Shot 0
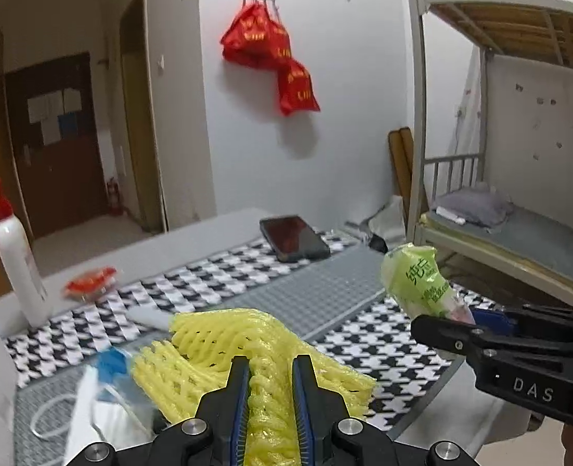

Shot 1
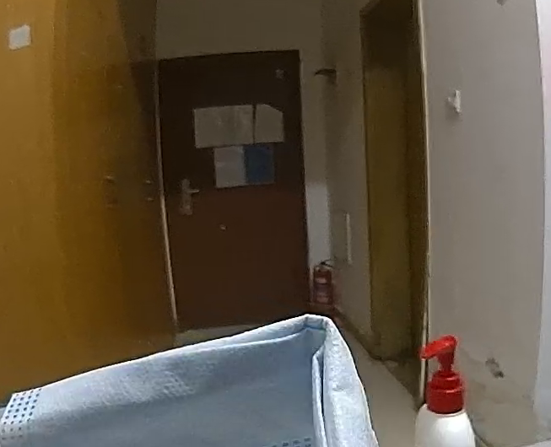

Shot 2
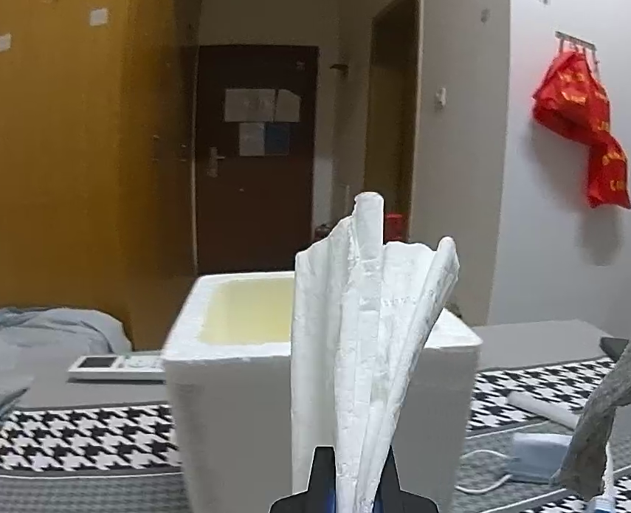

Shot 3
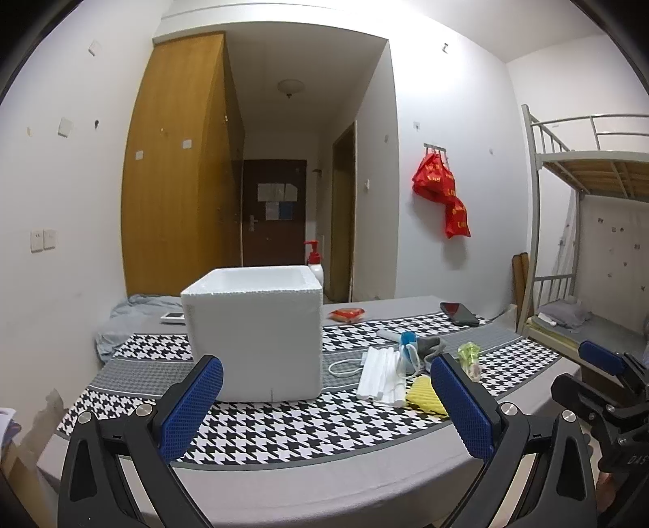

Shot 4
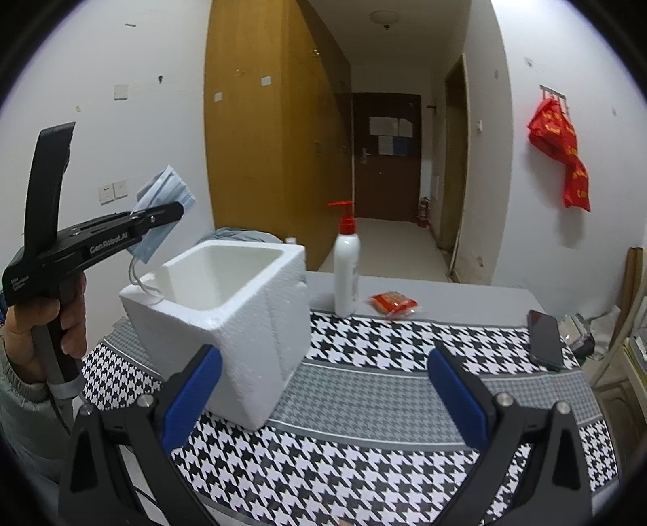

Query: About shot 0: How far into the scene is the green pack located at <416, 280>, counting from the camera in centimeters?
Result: 18.2 cm
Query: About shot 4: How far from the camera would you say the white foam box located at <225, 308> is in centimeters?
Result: 19.1 cm
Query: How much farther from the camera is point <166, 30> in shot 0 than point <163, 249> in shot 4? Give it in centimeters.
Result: 21.9 cm
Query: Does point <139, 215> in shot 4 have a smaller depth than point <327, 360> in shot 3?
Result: Yes
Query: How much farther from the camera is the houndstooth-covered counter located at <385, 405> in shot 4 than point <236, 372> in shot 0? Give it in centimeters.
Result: 17.6 cm
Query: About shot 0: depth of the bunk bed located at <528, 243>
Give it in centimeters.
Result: 115.0 cm
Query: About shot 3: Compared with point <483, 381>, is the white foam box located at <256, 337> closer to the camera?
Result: Yes
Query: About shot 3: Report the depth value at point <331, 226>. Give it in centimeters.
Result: 309.0 cm
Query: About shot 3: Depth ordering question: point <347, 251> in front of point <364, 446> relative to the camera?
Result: No
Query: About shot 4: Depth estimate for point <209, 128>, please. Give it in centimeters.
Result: 133.4 cm
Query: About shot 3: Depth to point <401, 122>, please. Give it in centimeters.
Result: 140.1 cm
